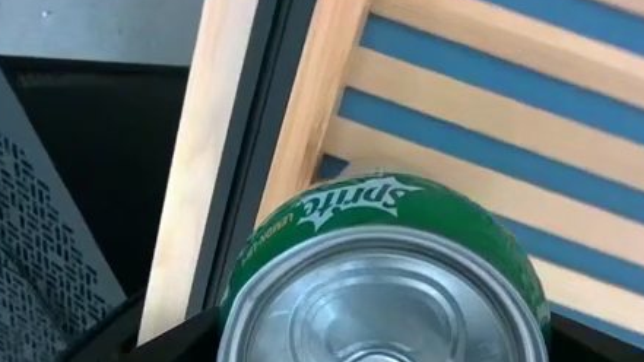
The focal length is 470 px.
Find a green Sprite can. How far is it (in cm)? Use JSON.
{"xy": [383, 343], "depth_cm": 7.8}
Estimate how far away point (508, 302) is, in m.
0.076
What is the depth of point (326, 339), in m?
0.079
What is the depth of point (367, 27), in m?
0.166
